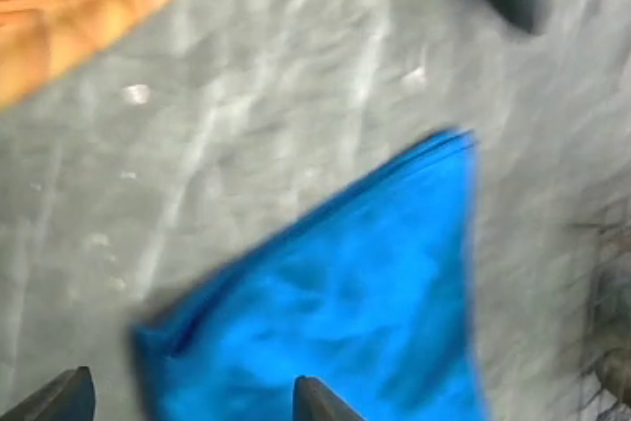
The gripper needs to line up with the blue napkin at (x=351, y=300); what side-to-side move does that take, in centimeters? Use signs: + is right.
6.5
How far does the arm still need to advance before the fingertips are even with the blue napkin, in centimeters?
12.4
